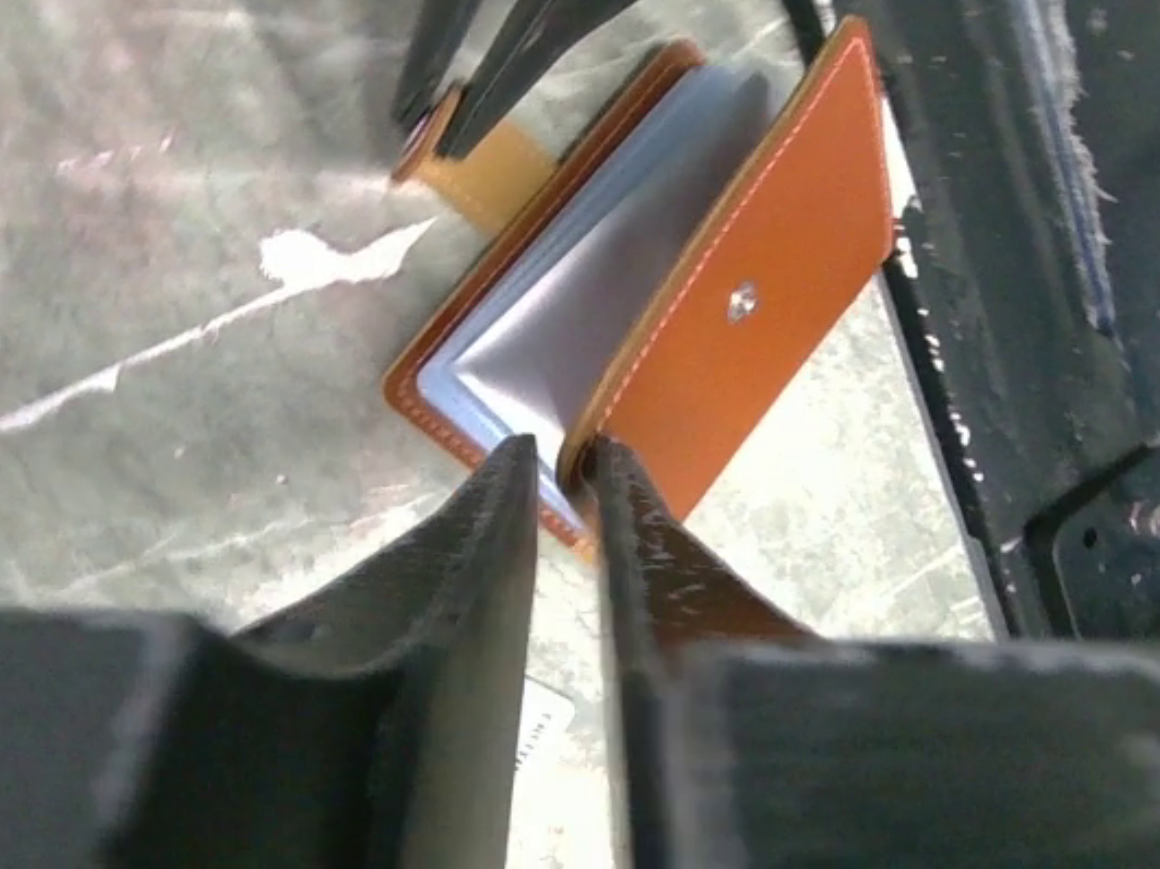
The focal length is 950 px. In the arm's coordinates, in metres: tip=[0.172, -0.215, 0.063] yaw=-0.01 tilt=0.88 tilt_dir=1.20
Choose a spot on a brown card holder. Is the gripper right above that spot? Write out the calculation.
Brown card holder: at (785, 252)
Spot straight below the gripper: (481, 414)
Error right in the picture ≈ 0.052 m
Error up in the picture ≈ 0.034 m
Picture right, in the arm's axes = (cos(yaw), sin(yaw)) = (cos(-0.01), sin(-0.01)) = (1.000, -0.010)
Picture up, in the arm's axes = (-sin(yaw), cos(yaw)) = (0.010, 1.000)
Move = error right × picture right + error up × picture up = 0.052 × (1.000, -0.010) + 0.034 × (0.010, 1.000) = (0.052, 0.033) m
Goal = tip + move = (0.172, -0.215) + (0.052, 0.033) = (0.224, -0.182) m
Distance to move = √(0.052² + 0.033²) = 0.062 m
Lined up (within 0.02 m)? 0.062 ≥ 0.02, so no
